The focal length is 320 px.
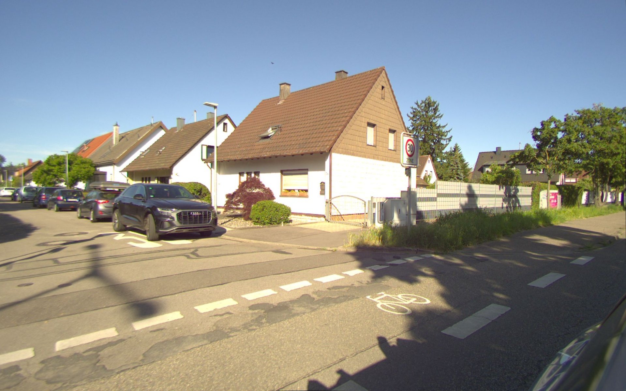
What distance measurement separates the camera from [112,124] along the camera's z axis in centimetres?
4308

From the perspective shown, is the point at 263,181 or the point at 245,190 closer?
the point at 245,190

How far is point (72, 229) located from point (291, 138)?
9.96 meters

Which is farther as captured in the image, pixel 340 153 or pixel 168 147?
pixel 168 147

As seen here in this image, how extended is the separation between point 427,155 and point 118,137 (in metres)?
49.9

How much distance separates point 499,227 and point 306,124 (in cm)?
997

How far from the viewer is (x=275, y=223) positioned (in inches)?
524

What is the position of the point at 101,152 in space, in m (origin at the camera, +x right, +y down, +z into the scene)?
(-28.17, -5.12, 43.96)

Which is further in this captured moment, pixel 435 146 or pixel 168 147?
pixel 435 146

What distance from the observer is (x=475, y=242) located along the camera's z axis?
31.7 feet

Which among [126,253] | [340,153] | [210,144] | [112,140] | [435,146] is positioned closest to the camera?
[126,253]

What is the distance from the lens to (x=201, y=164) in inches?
1036

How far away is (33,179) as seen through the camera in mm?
37869

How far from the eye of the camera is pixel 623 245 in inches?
389

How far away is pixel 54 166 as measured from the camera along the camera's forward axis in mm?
37768

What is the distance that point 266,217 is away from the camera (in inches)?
515

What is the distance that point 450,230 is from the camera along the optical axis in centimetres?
943

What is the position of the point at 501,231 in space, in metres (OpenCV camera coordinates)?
(6.63, 1.31, 11.13)

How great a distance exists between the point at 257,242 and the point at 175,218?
7.80 feet

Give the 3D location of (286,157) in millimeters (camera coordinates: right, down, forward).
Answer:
(-1165, -1718, 17097)

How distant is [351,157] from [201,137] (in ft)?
50.9

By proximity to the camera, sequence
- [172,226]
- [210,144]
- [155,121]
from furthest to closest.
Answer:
[155,121], [210,144], [172,226]

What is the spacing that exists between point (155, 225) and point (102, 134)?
5876cm
